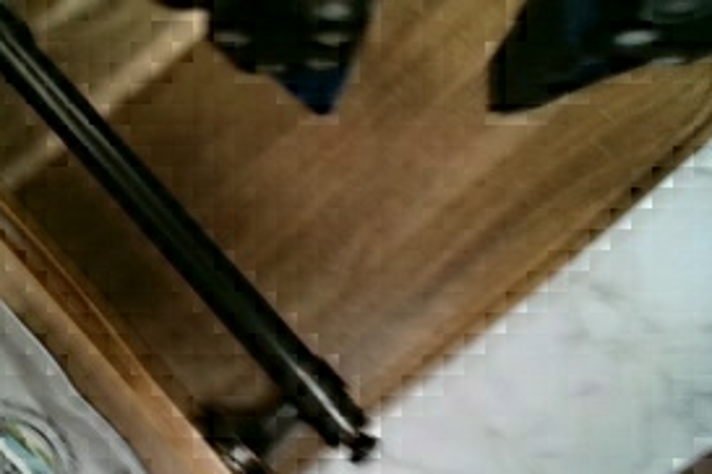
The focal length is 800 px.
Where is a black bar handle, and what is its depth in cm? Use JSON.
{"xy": [303, 376], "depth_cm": 34.9}
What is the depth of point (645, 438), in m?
0.428
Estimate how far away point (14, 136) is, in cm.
43.5
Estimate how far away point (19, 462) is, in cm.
37.3
